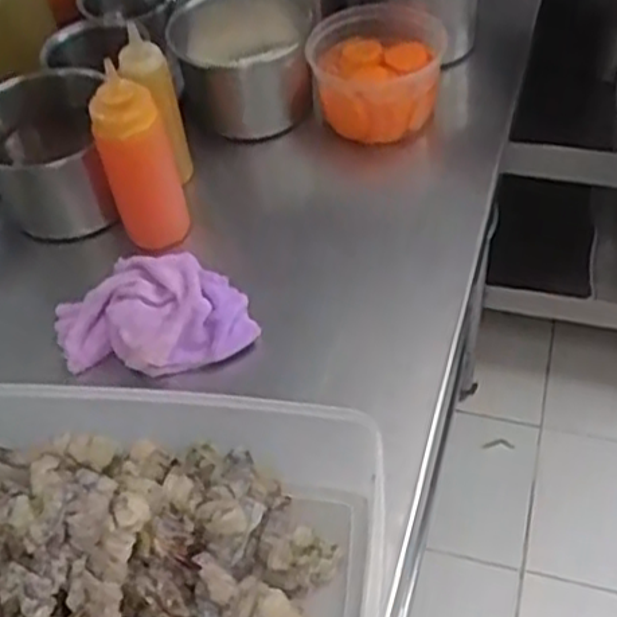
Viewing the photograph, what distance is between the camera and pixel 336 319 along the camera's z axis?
0.829 m

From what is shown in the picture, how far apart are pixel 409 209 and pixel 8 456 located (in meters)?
0.448

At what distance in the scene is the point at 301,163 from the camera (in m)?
0.889

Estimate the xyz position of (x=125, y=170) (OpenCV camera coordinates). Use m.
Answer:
(-0.164, -0.124, 0.756)

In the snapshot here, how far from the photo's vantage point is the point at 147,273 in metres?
0.723

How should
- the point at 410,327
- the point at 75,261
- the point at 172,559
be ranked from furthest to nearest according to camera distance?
1. the point at 75,261
2. the point at 410,327
3. the point at 172,559

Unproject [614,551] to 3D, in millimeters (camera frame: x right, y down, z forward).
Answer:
(560, 445, 1538)

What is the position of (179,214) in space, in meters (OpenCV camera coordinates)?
(-0.125, -0.091, 0.813)

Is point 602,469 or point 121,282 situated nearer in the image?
point 121,282

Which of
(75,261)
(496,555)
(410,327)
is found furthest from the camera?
(496,555)

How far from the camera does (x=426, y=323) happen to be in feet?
2.593

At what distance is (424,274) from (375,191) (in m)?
0.108

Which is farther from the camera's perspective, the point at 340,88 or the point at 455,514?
the point at 455,514

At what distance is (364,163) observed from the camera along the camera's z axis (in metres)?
0.878

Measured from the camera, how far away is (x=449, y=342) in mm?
771

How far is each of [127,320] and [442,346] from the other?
0.284 metres

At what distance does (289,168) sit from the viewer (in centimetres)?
89.1

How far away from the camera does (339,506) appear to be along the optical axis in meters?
0.625

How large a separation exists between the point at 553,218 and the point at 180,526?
0.943 meters

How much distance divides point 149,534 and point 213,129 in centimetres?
48.2

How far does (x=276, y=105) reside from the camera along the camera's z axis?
882mm

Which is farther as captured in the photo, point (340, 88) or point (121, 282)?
point (340, 88)

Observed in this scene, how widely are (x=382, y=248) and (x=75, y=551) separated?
43.6cm
